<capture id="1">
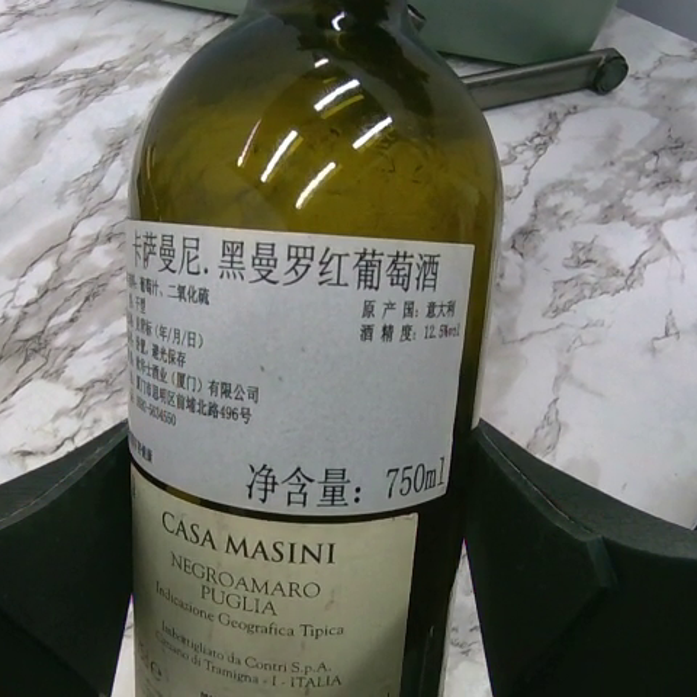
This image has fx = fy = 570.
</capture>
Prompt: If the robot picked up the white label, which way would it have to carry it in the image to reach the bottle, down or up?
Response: up

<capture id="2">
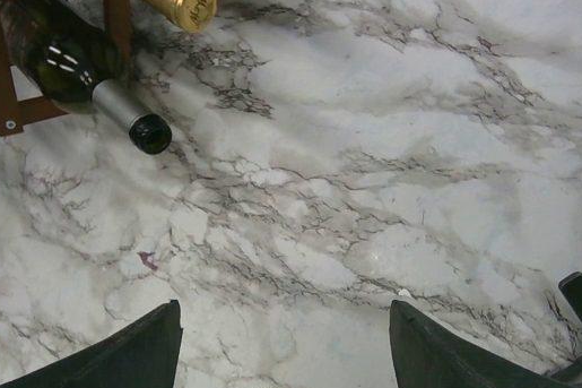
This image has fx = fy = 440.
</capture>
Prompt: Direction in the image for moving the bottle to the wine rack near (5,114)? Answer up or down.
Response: down

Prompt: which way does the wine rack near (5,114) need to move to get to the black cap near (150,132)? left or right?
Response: right

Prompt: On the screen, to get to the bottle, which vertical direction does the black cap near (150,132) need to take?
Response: up

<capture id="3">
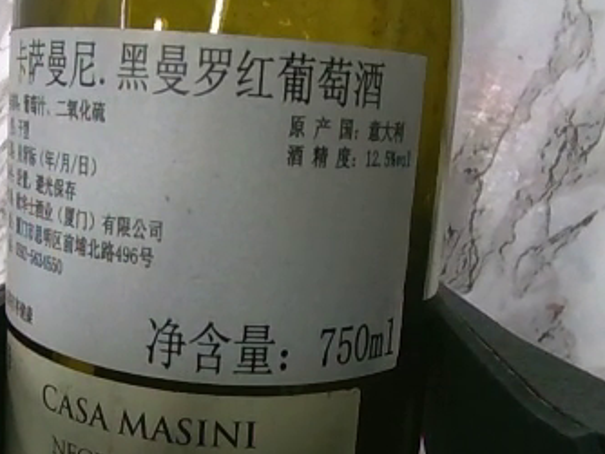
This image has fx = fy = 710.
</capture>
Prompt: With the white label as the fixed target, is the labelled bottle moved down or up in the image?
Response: down

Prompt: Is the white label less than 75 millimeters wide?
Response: yes

